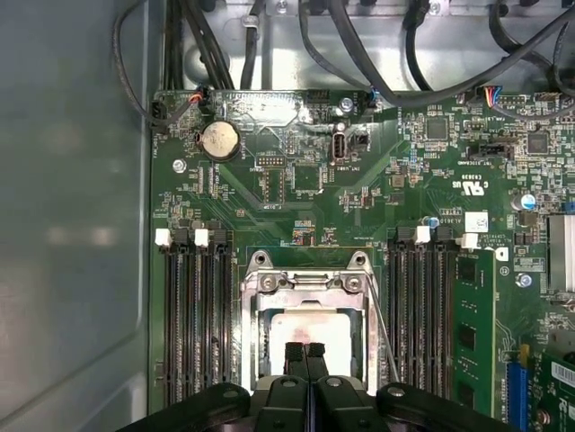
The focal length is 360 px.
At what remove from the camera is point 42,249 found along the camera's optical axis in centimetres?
11.7

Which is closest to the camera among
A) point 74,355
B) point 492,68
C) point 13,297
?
point 13,297

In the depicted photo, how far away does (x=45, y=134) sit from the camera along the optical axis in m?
0.12

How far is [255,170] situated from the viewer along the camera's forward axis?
20.2 centimetres

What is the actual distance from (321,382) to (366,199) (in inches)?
4.37

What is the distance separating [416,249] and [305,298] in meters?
0.07

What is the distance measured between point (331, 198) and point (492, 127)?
0.10m

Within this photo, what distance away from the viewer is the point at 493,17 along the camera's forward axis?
19.2cm

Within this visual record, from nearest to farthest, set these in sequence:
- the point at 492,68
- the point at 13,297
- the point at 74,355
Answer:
the point at 13,297
the point at 74,355
the point at 492,68

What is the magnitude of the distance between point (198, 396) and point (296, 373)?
0.04 meters

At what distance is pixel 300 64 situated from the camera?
0.713ft

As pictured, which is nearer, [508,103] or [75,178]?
[75,178]

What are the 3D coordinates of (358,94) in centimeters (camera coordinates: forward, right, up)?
(20.3, 4.1, 7.2)

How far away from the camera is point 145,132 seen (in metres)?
0.20

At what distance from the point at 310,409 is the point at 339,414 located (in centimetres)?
2.4

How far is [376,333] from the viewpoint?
19.6 cm

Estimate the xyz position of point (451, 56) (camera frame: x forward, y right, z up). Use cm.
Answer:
(21.6, 10.2, 10.0)

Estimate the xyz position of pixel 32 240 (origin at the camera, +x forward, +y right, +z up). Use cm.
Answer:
(11.2, -8.0, -0.7)

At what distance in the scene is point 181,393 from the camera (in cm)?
19.7

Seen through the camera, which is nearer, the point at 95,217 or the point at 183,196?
the point at 95,217

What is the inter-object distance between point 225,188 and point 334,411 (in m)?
0.14

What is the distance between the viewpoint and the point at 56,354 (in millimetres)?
124

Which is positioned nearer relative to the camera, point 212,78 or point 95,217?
point 95,217
